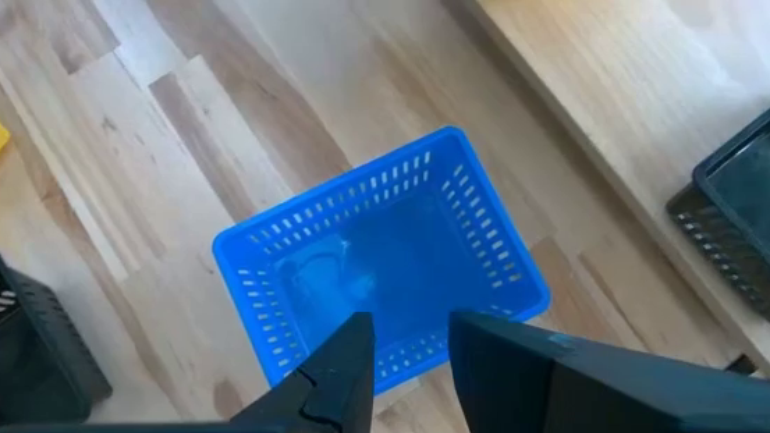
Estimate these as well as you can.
> The blue basket near (393, 244): which way does the black basket near (745, 258) have to move to get there, right or left?
[A] left
[B] right
A
> If the gripper moves 50 cm straight forward, do its fingertips undershoot the position level with the blue basket near (393, 244)?
[A] No
[B] Yes
A
